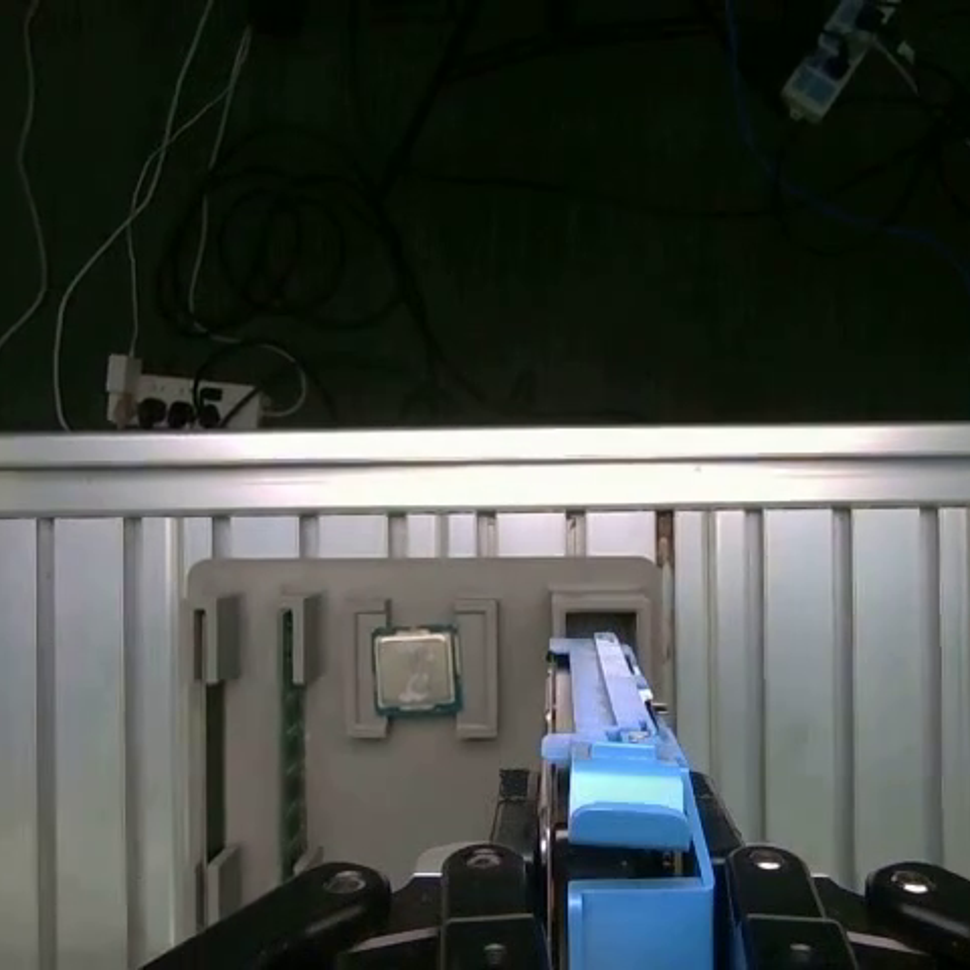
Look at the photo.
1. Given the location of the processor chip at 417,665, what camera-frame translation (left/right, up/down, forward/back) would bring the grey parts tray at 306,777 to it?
right 2.0 in, up 2.0 in, back 0.4 in
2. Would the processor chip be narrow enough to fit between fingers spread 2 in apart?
yep
